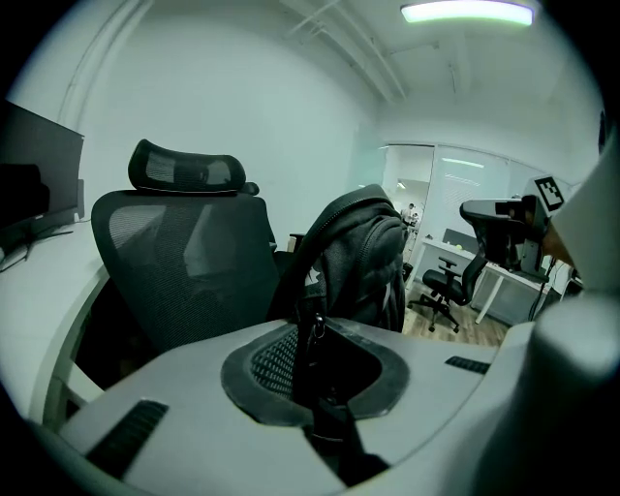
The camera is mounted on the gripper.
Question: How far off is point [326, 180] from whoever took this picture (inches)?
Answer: About 79 in from the camera.

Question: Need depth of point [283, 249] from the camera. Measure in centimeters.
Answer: About 189 cm.

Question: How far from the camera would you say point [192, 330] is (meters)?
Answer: That's 0.26 m.

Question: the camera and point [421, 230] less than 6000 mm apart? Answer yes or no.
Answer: Yes.

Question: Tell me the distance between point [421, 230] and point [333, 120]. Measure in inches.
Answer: Estimated: 93 in.

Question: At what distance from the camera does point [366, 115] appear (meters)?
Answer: The depth is 2.12 m.

